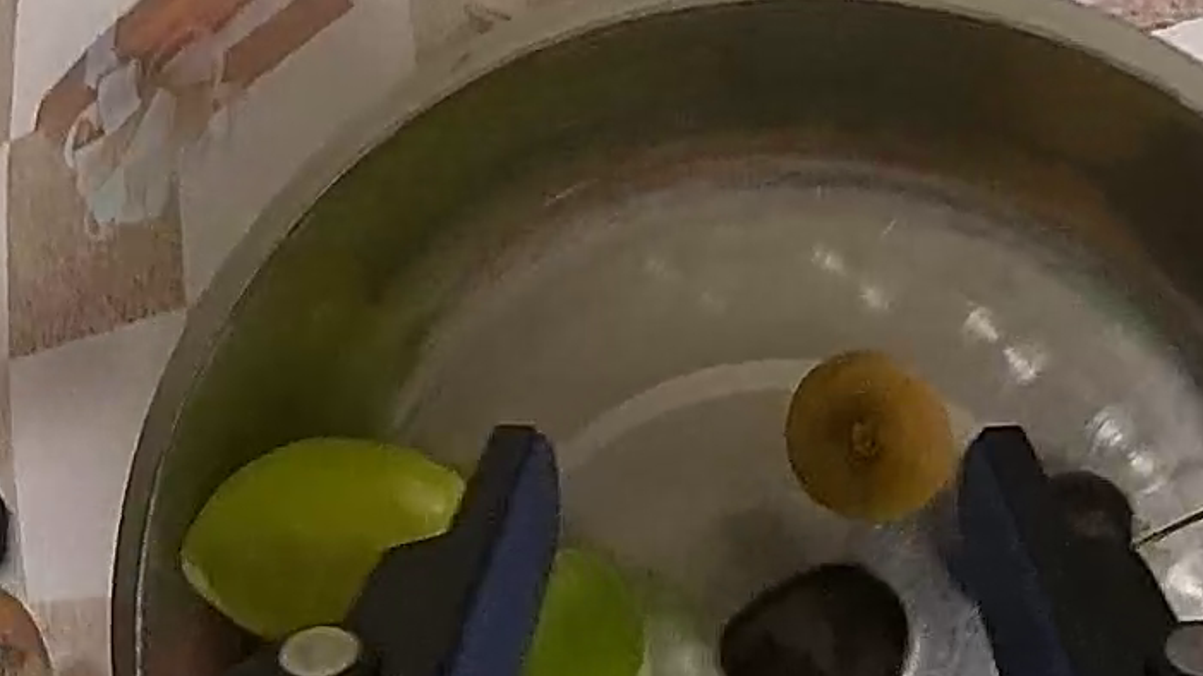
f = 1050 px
1. Estimate how far from the lens the steel bowl is.
Close to 19 centimeters.
2. what depth is the dark cherry-like fruit at [817, 651] at
About 14 centimeters from the camera.
3. Report the point-to-point distance between the dark cherry-like fruit at [817, 651] and the small brown round fruit at [864, 426].
Best guess: 4 centimeters.
4. The small brown round fruit at [864, 426] — depth?
Depth: 16 centimeters.
